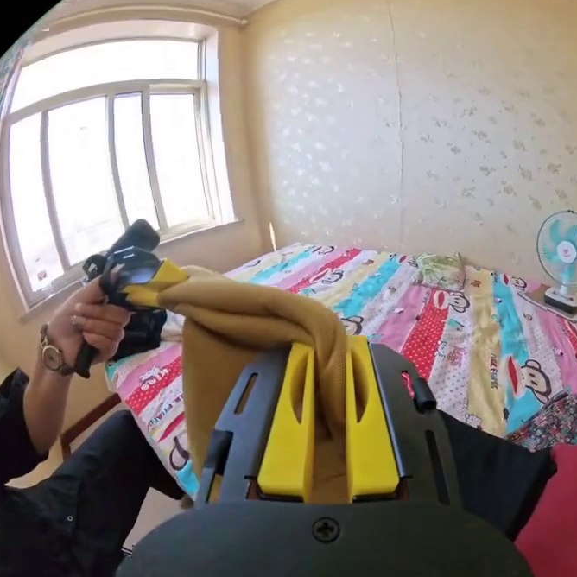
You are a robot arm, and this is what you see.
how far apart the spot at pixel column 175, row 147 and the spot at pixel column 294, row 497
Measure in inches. 91 inches
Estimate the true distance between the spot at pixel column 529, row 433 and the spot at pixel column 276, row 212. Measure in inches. 85 inches
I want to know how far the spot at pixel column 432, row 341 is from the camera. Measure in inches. 25 inches
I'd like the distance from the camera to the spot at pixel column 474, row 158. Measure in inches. 40 inches
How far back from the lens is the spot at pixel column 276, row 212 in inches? 84 inches
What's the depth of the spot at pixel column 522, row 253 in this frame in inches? 38 inches
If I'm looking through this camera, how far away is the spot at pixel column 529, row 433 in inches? 11 inches
